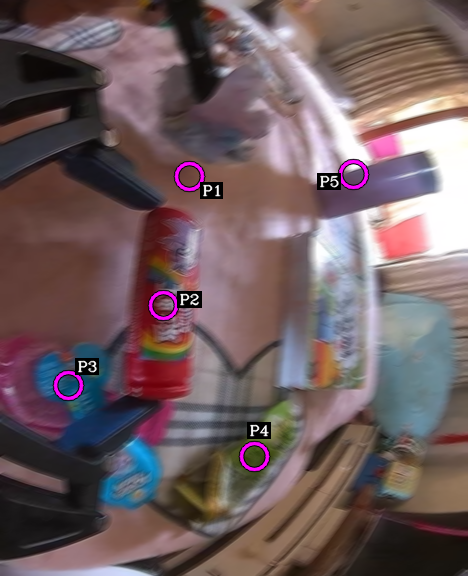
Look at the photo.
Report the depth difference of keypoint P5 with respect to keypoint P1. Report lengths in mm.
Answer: That's about 131mm.
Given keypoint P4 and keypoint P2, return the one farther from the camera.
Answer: Keypoint P4 lies farther out.
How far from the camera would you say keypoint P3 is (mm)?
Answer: Roughly 85mm from the viewpoint.
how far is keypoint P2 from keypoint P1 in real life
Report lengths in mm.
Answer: I'd say 122mm.
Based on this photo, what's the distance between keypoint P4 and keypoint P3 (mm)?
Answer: Just about 134mm.
